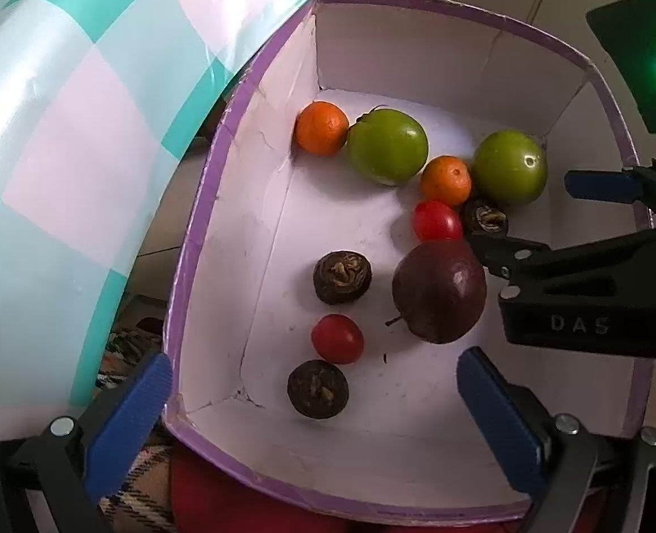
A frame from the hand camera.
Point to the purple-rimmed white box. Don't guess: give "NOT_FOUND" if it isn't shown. 199,234
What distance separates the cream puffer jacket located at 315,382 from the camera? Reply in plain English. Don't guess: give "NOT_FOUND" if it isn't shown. NOT_FOUND
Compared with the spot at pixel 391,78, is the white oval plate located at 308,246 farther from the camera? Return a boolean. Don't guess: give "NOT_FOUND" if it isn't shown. NOT_FOUND
